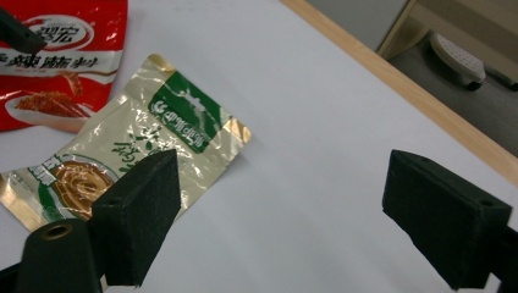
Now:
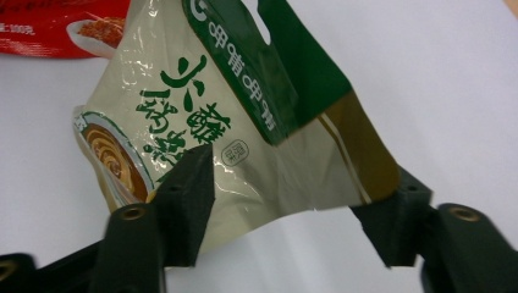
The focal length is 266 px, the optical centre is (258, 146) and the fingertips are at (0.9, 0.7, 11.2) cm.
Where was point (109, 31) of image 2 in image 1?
[45, 102]
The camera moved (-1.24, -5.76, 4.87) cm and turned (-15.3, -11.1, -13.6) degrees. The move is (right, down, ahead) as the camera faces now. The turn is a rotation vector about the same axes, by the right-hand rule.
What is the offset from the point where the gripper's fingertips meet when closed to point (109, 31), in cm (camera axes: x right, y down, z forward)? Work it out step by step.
Match in image 1: (45, 102)
Lens distortion: small
With the camera's turn undone = (45, 102) rotated by (15.3, 11.1, 13.6) degrees = (126, -9)
Shift in y = -9 - 31 = -40 px
Pixels from centre = -9 - 146 = -155 px
Depth = (focal length * move down - pixels from centre * move ahead) / shift = (266 * (-5.76) - (-155) * 4.87) / (-40) = (-1532.16 - (-754.85)) / (-40) = -777.31 / (-40) = 19.4 cm
Right of the camera ~ -11.0 cm
Down from the camera ~ -8.5 cm
From the fingertips = (right, down, depth) - fingertips = (-11.0, -8.5, 19.4) - (0.9, 0.7, 11.2) = (-11.9, -9.2, 8.2) cm
Between the fingers? no
